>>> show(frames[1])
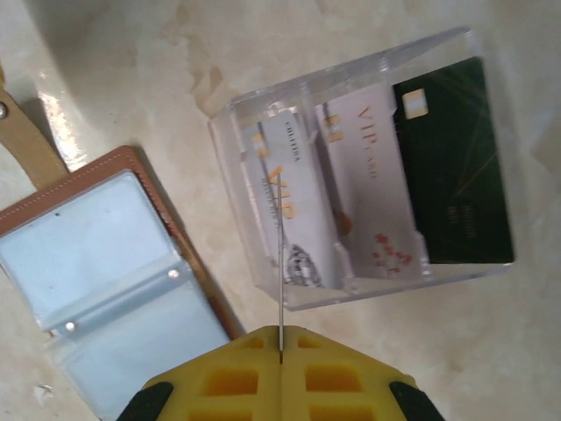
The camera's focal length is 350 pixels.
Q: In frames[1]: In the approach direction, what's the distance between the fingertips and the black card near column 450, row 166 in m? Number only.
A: 0.072
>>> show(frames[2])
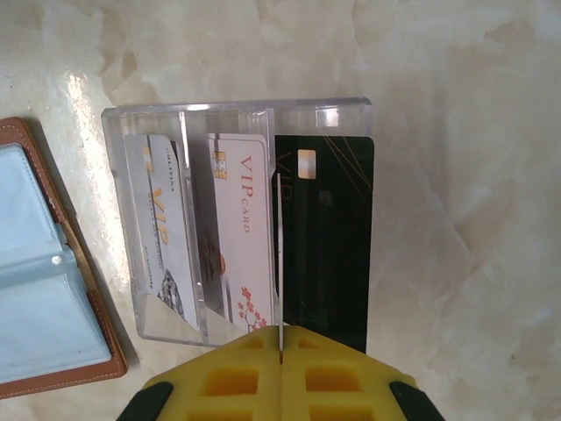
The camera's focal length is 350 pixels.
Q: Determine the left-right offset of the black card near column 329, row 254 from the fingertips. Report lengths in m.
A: right 0.018
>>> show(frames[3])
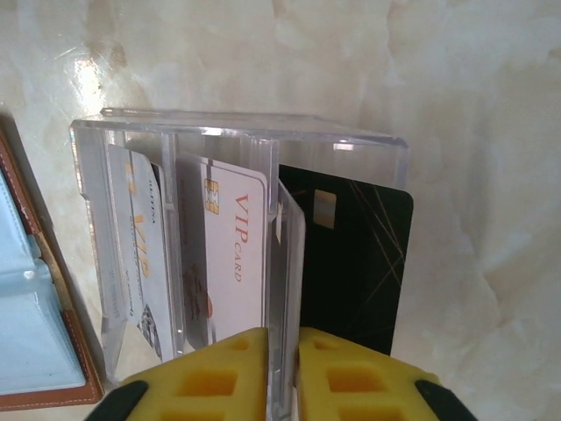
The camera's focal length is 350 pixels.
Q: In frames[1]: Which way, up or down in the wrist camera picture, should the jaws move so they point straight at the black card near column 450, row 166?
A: up
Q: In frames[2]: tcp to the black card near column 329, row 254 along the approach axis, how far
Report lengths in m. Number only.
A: 0.045
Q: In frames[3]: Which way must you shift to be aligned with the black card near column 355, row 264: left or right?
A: right
